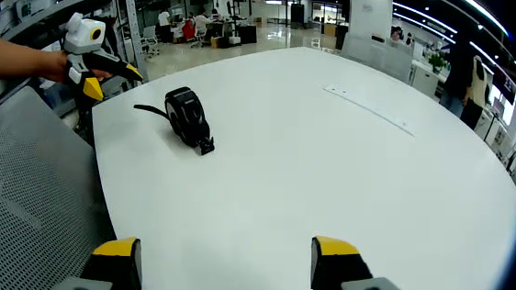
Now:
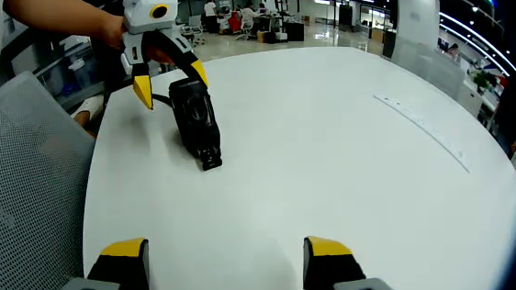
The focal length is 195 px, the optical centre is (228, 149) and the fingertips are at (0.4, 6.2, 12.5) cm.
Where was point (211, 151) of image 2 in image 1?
[205, 140]
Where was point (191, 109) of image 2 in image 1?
[190, 111]
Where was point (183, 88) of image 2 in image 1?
[177, 96]
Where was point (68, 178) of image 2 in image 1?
[79, 181]
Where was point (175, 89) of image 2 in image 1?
[171, 97]
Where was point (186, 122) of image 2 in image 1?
[185, 121]
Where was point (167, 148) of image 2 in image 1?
[166, 143]
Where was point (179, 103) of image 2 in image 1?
[178, 107]
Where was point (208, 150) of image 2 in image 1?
[203, 140]
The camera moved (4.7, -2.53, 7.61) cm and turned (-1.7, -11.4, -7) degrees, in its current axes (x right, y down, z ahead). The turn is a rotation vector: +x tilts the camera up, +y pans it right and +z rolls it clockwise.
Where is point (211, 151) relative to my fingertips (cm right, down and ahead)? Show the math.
Match in image 1: (205, 140)
Lens distortion: small
Without the rotation = (205, 140) rotated by (1.7, 11.4, 7) degrees = (245, 134)
Parallax in x = 245 - 211 = 34 px
Pixels from centre = 245 - 228 = 17 px
Depth = (focal length * move right - pixels from centre * move ahead) / parallax = (195 * 4.7 - 17 * 7.61) / 34 = (916.5 - 129.37) / 34 = 787.13 / 34 = 23.2 cm
Right of the camera = (x - centre x) * depth / focal length = (211 - 228) * 23.2 / 195 = -2.0 cm
Down from the camera = (y - centre y) * depth / focal length = (151 - 149) * 23.2 / 195 = 0.2 cm
From the fingertips = (right, down, depth) - fingertips = (-2.0, 0.2, 23.2) - (0.4, 6.2, 12.5) = (-2.4, -6.0, 10.7) cm
If I closed now, would that point be between the fingertips? no
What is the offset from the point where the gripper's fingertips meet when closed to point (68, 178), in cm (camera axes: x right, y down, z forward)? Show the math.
Match in image 1: (79, 181)
Lens distortion: too large to triangulate
Depth ≈ 21.0 cm
Right of the camera ≈ -23.3 cm
Down from the camera ≈ 4.2 cm
From the fingertips = (right, down, depth) - fingertips = (-23.3, 4.2, 21.0) - (0.4, 6.2, 12.5) = (-23.7, -2.0, 8.5) cm
If I closed now, would that point be between the fingertips? no
